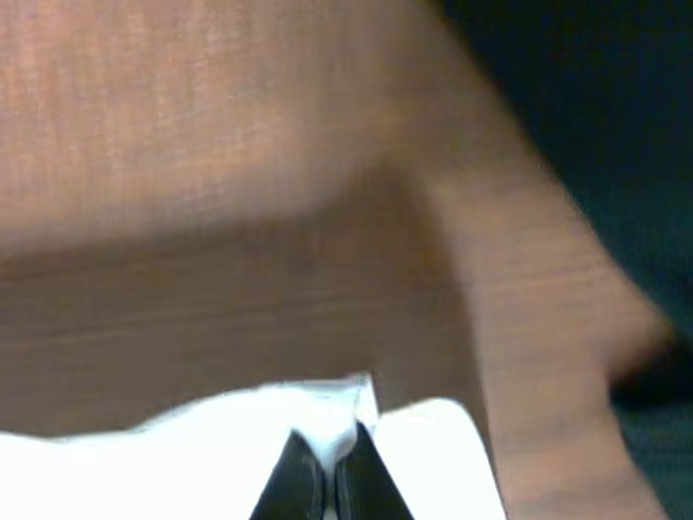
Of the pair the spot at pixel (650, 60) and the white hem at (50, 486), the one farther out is the white hem at (50, 486).
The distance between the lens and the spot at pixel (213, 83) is 16 cm.
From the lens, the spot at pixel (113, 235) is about 17 cm away.
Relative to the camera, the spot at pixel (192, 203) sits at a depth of 16 cm.
